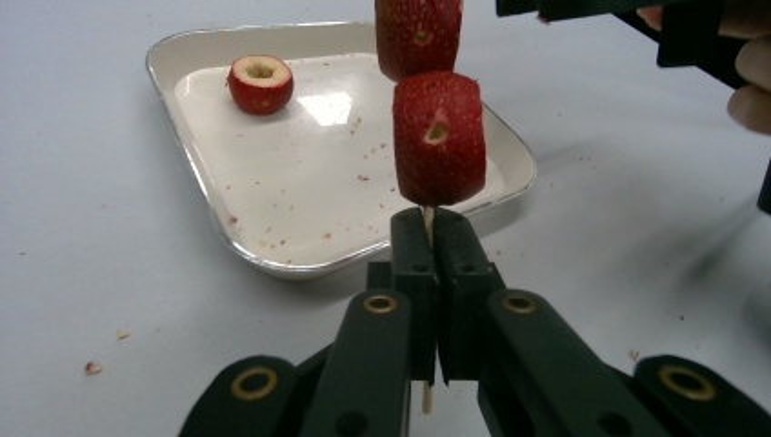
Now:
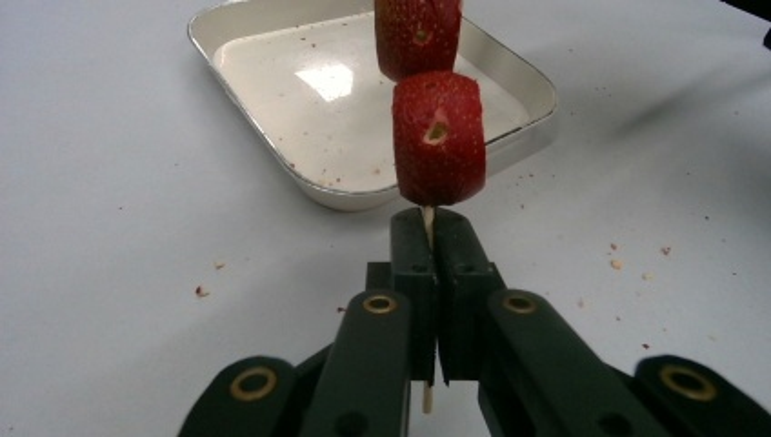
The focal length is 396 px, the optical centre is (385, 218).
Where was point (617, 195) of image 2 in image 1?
[588, 283]
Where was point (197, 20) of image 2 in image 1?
[159, 47]
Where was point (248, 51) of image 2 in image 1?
[214, 83]
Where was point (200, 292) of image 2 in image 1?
[91, 369]
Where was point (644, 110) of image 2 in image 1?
[627, 187]
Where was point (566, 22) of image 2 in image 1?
[558, 83]
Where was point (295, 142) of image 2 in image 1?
[243, 192]
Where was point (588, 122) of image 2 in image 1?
[567, 196]
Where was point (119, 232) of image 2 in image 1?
[12, 283]
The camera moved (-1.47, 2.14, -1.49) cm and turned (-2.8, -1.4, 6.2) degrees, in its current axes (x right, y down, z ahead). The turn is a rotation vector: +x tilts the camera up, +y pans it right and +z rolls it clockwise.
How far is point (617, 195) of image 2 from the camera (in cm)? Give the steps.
Match in image 1: (588, 283)
Lens distortion: small
Corrected for the turn = (588, 283) rotated by (2.8, 1.4, -6.2) degrees = (604, 241)
Parallax in y = 241 − 195 = 46 px
Pixels from centre = 241 − 218 = 23 px
Depth = (focal length × move down − pixels from centre × move ahead) ÷ parallax = (396 × 2.14 − 23 × (-1.49)) ÷ 46 = (847.44 − (-34.27)) ÷ 46 = 881.71 ÷ 46 = 19.2 cm
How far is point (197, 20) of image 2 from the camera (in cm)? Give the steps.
Match in image 1: (159, 47)
Lens distortion: small
Corrected for the turn = (159, 47) rotated by (2.8, 1.4, -6.2) degrees = (149, 52)
Parallax in x = 149 − 197 = -48 px
Pixels from centre = 149 − 385 = -236 px
Depth = (focal length × move right − pixels from centre × move ahead) ÷ parallax = (396 × (-1.47) − (-236) × (-1.49)) ÷ (-48) = (-582.12 − 351.64) ÷ (-48) = -933.76 ÷ (-48) = 19.5 cm
